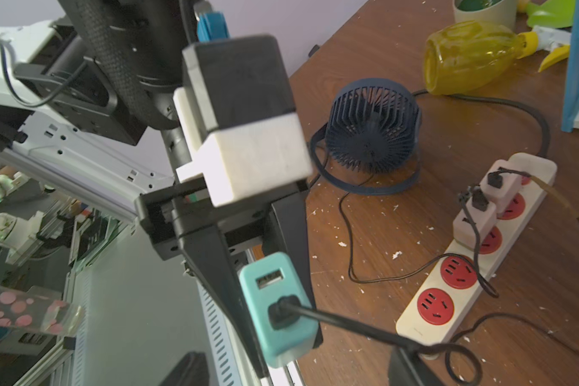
How much more forward travel do the fingers need to be level with the dark blue fan in cm? Just the number.

31.6

Do you know how far the fingertips are from the cream power strip in cm? Just the number.

27.2

For the next grasp on the dark blue fan, shift left or shift right?

right

